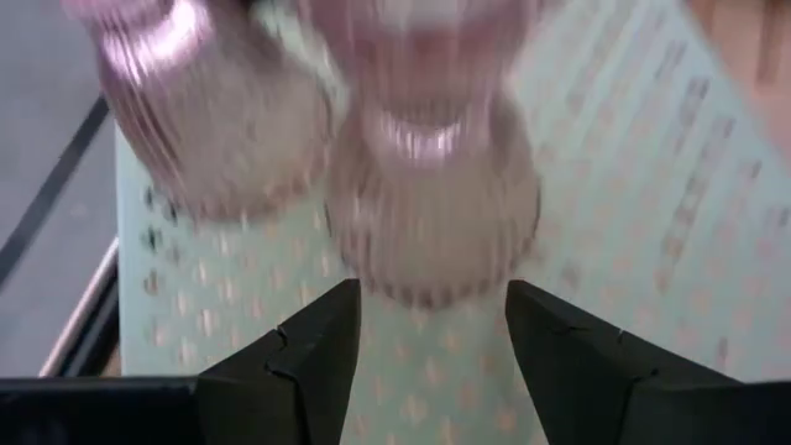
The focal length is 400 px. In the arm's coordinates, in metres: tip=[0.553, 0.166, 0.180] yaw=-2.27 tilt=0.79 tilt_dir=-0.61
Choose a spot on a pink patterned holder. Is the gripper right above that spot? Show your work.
Pink patterned holder: pixel (220, 105)
Going straight down, the gripper lands at: (436, 308)
Gap right in the image ≈ -0.061 m
Gap up in the image ≈ 0.054 m
Image right, in the arm's axes = (cos(yaw), sin(yaw)) = (cos(-2.27), sin(-2.27)) = (-0.644, -0.765)
Image up, in the arm's axes = (-sin(yaw), cos(yaw)) = (0.765, -0.644)
Move = gap right * image right + gap up * image up = -0.061 * (-0.644, -0.765) + 0.054 * (0.765, -0.644) = (0.081, 0.012) m
Target = tip + move = (0.553, 0.166) + (0.081, 0.012) = (0.634, 0.178) m
Length of the move = sqrt(0.081^2 + 0.012^2) = 0.082 m
Lined up (within 0.02 m)? 0.082 >= 0.02, so no
